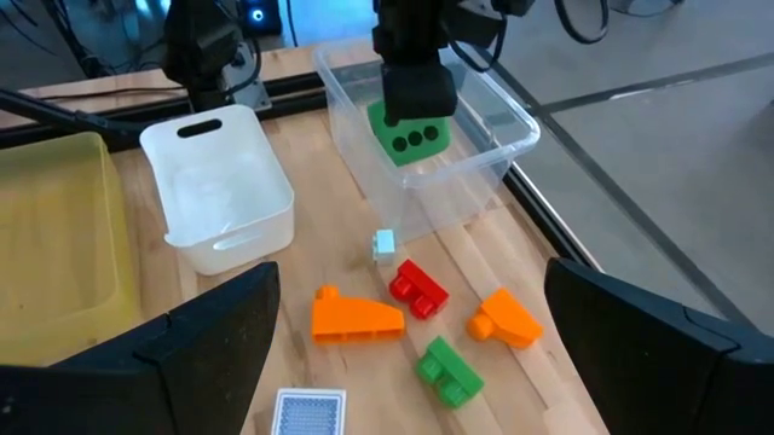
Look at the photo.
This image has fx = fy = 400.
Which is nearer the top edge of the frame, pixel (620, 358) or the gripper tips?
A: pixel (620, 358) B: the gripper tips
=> B: the gripper tips
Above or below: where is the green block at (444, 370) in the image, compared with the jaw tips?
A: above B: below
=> B: below
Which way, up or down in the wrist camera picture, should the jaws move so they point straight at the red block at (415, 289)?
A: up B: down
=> B: down
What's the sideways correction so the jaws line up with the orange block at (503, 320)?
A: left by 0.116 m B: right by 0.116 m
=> B: right by 0.116 m
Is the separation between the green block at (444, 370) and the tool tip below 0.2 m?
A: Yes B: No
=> B: No
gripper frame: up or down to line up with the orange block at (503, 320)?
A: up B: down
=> B: down
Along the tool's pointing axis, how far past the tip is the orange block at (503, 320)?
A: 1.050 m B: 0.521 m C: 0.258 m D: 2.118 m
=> C: 0.258 m
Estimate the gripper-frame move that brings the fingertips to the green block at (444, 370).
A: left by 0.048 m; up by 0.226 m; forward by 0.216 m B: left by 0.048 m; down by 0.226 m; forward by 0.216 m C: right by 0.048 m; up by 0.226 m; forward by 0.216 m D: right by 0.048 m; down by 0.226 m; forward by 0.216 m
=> D: right by 0.048 m; down by 0.226 m; forward by 0.216 m
